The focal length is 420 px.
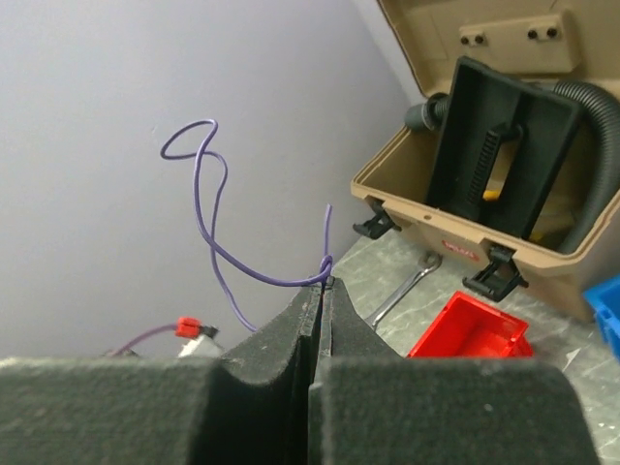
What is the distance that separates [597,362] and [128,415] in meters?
0.632

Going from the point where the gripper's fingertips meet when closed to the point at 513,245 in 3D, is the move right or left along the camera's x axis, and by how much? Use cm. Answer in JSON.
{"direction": "right", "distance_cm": 24.2}

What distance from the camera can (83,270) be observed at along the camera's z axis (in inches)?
29.36

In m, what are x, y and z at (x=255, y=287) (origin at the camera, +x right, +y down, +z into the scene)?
(-0.115, 0.117, 0.911)

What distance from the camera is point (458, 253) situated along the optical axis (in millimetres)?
693

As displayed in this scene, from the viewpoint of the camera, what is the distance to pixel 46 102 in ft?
2.138

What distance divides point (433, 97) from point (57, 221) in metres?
0.663

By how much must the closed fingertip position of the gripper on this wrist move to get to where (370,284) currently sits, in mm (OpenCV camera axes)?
(118, 86, 693)

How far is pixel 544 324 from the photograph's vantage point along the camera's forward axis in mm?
581

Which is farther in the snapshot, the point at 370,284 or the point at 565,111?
the point at 370,284

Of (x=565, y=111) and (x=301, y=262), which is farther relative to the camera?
(x=301, y=262)

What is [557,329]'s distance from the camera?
0.566 m

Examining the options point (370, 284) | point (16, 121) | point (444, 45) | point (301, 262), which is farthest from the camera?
point (301, 262)

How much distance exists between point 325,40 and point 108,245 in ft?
1.823

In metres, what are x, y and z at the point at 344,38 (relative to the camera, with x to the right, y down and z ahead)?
(0.070, -0.390, 0.837)

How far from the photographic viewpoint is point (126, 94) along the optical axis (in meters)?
0.697

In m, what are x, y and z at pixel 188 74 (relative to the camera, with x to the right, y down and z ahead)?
(-0.206, -0.270, 0.729)

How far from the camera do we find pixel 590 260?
0.441 meters

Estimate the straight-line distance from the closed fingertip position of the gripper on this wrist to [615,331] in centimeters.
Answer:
43.1

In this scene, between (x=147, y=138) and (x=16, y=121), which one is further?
(x=147, y=138)

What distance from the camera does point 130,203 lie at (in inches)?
29.48

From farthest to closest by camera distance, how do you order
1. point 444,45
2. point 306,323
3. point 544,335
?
point 444,45
point 544,335
point 306,323

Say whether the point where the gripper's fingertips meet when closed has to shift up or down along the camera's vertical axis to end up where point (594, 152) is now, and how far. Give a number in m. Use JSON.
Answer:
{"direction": "up", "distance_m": 0.122}

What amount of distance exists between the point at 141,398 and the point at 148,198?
2.560 ft

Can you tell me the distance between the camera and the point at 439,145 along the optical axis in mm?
680

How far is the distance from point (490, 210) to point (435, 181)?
0.359 ft

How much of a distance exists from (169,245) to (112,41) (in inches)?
13.75
